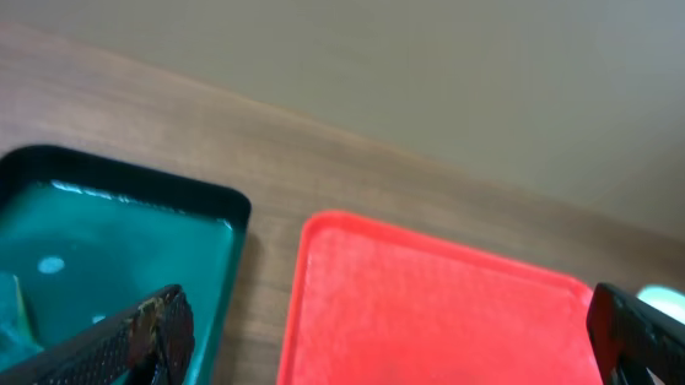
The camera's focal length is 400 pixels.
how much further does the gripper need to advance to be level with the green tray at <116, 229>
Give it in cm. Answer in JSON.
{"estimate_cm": 20.1}
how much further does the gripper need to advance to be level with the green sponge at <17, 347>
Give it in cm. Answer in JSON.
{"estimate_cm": 8.7}
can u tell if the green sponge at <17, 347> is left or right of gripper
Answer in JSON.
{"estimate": "left"}
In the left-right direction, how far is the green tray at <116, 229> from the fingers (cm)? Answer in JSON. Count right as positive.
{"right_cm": -22.9}
